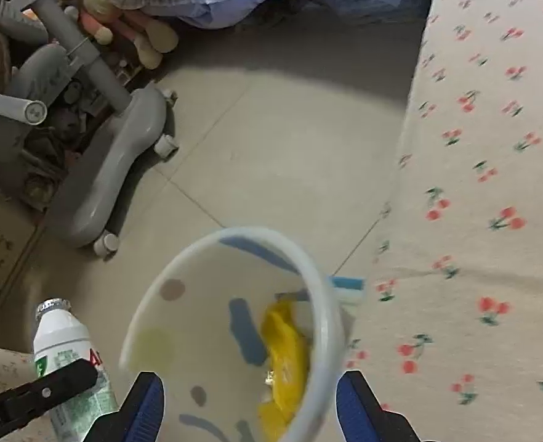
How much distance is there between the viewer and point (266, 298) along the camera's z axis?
0.334 m

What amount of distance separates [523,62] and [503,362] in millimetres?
185

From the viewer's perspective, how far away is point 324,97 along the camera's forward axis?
790mm

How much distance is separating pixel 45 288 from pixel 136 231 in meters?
0.526

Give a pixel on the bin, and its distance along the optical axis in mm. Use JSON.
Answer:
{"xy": [328, 319], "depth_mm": 187}

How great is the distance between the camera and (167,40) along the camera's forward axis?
1316 millimetres

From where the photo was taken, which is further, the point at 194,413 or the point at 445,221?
the point at 194,413

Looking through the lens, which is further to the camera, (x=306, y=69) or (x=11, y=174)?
(x=11, y=174)

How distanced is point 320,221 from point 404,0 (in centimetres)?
56.6

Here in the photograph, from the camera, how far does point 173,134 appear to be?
1092mm

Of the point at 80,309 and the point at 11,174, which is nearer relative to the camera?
the point at 80,309

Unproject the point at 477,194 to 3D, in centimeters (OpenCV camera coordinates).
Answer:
(10.3, -1.7, 17.2)

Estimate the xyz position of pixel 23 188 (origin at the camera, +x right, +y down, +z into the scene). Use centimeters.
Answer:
(-106.5, -18.1, 140.1)

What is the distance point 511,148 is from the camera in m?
0.170

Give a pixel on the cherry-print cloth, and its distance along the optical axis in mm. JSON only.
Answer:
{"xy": [525, 282], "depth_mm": 135}

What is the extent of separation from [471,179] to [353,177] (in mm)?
464

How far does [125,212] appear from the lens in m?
1.032

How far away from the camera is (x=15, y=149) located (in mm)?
793

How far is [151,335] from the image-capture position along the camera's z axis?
0.949ft

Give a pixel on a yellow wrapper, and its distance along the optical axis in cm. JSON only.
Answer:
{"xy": [285, 362], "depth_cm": 30.7}
